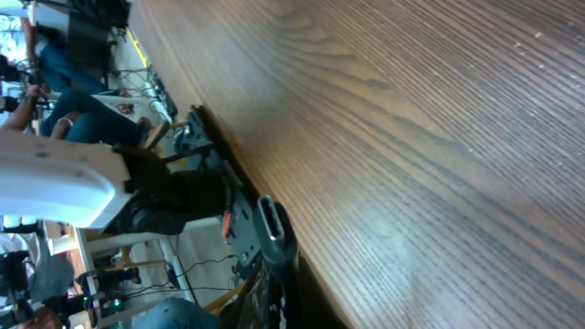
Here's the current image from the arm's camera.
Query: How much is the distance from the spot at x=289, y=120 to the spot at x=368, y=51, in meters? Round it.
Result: 0.11 meters
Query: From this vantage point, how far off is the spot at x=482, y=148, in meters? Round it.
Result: 0.21 meters
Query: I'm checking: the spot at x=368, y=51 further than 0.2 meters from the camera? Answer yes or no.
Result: yes
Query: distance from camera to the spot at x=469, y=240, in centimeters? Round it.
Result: 22 centimeters
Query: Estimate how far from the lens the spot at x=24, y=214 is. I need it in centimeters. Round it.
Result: 22 centimeters
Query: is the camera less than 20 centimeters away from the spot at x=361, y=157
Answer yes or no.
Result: no
